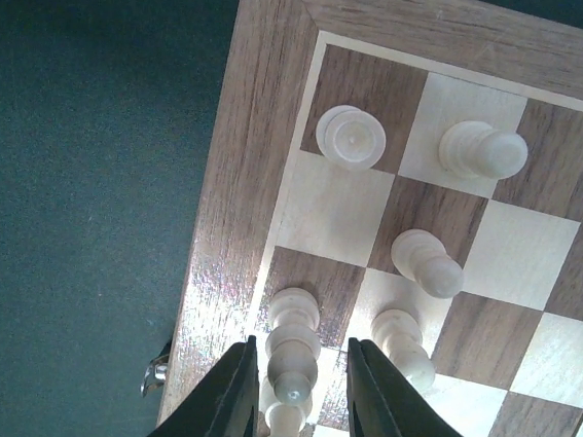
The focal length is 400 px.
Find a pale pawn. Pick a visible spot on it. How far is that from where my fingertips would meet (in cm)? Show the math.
Where the fingertips would meet: pixel (302, 361), depth ≈ 9.6 cm
Pale pawn: pixel (420, 256), depth ≈ 10.9 cm
Ahead = object depth - fingertip depth = 10.9 - 9.6 = 1.3 cm
Right of the fingertips ≈ 3.2 cm
Down from the fingertips ≈ -2.4 cm
Straight-line distance = √(ahead² + right² + down²) = √(1.3² + 3.2² + (-2.4)²) = 4.2 cm
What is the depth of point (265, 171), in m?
0.122
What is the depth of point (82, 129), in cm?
14.4
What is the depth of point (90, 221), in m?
0.152
